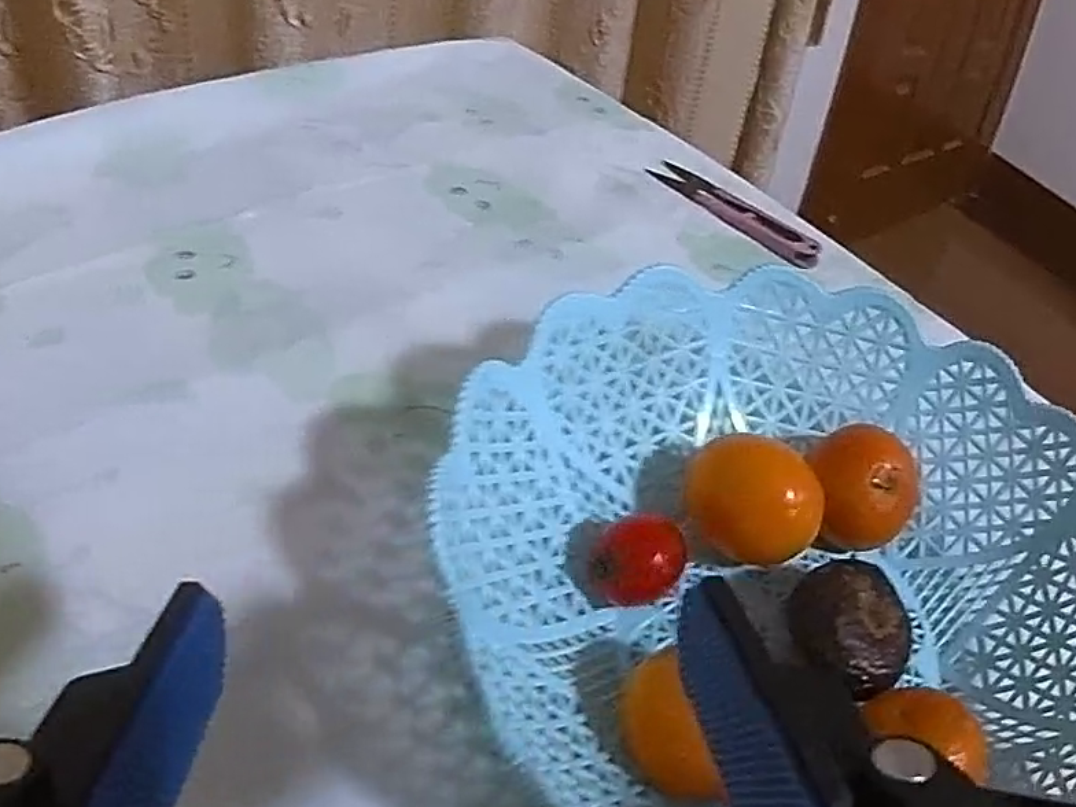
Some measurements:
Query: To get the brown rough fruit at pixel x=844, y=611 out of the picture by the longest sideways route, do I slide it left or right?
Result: left
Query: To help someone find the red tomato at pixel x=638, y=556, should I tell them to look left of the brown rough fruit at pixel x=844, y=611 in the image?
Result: yes
